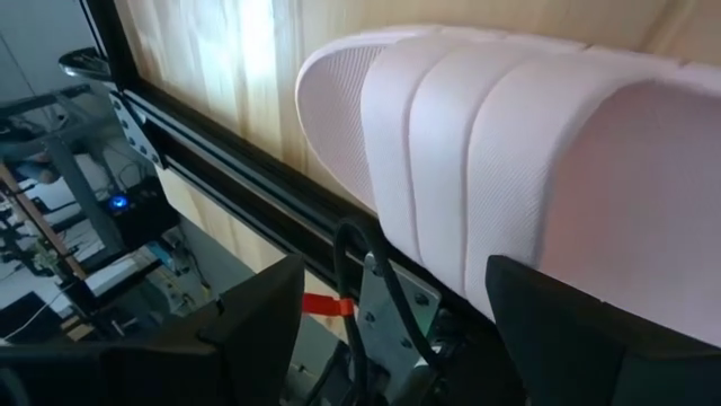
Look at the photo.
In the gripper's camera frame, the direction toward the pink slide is up.
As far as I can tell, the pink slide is 0.09 m from the camera.
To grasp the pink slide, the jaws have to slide right.
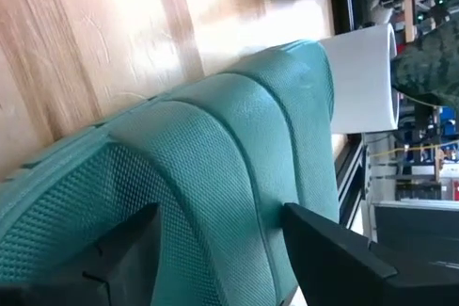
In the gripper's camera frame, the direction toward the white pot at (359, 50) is up.
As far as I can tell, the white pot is 0.26 m from the camera.
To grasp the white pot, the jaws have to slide right.
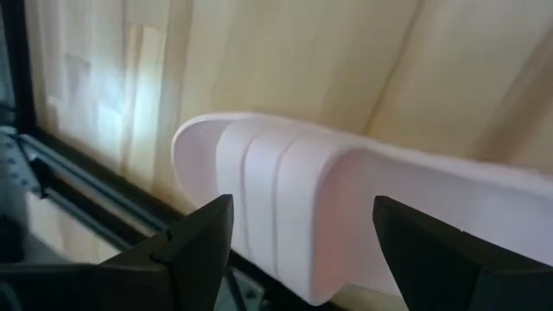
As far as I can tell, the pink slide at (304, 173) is 0.13 m from the camera.
